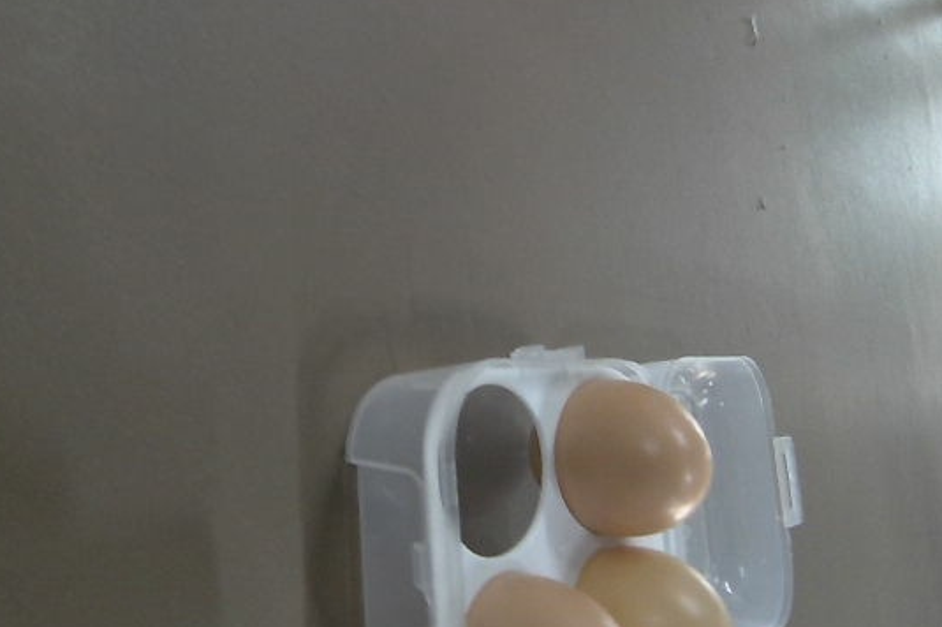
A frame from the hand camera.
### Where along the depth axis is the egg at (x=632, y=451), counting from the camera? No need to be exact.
Its depth is about 21 cm.

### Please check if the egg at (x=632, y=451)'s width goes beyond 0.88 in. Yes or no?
Yes

